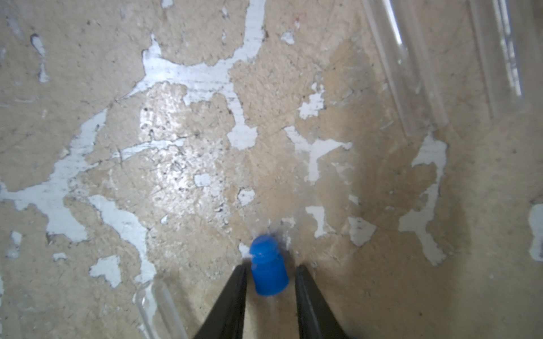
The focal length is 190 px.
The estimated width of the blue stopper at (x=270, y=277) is 1.5 centimetres.
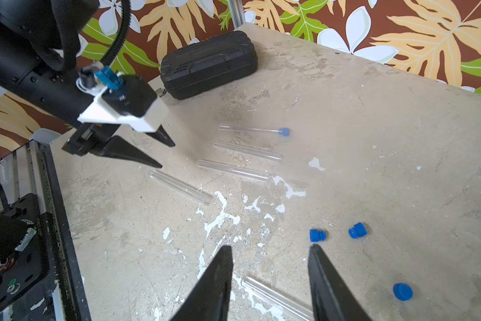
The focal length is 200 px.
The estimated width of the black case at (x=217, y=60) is 13.2 centimetres.
